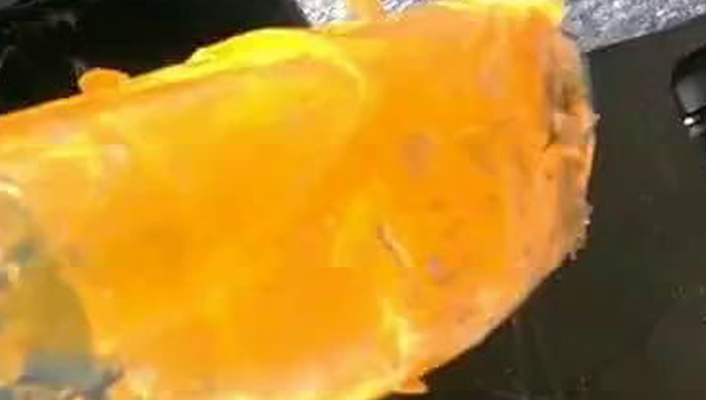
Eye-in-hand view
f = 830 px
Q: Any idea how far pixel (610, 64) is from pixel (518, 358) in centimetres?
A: 5.8 cm.
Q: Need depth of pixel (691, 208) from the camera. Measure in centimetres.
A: 14.2 cm.
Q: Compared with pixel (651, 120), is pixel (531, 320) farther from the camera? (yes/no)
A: No.
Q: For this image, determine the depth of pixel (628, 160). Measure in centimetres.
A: 13.7 cm.
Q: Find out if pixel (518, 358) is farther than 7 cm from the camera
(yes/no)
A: Yes.
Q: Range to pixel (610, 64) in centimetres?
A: 14.3 cm.
